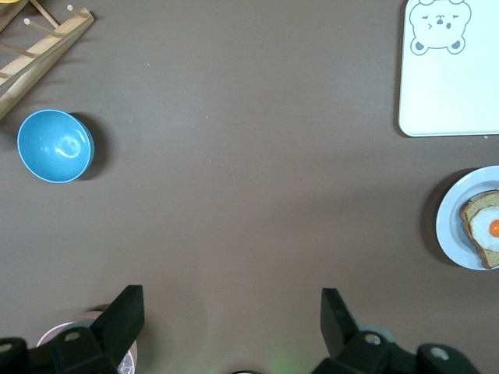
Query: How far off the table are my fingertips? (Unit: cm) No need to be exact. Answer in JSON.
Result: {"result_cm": 46}
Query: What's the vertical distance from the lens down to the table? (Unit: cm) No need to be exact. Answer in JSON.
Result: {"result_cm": 61}
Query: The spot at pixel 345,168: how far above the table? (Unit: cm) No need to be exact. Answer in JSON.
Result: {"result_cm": 0}
